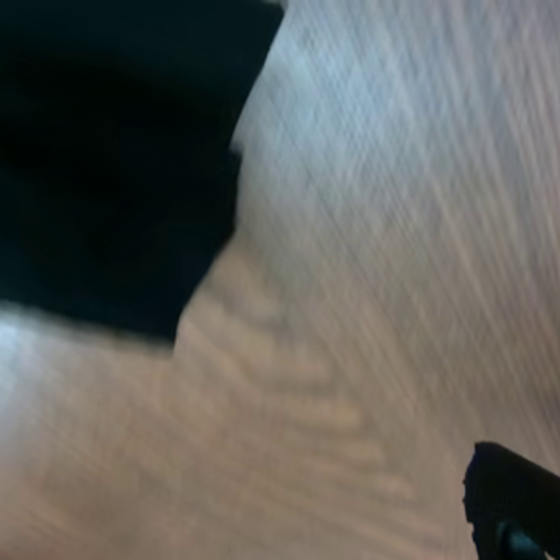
Tell me the horizontal and vertical moves to align the end effector with the black garment located at [33, 115]. Answer in centimetres. Answer in a sentence. Lining up the fingers on the black garment located at [33, 115] means moving them 4.3 cm left and 5.5 cm up.
I need the approach-axis distance from the fingertips to the black garment located at [33, 115]. Answer in centimetres. Answer in a sentence. In the gripper's forward direction, the gap from the tips to the black garment located at [33, 115] measures 5.2 cm.
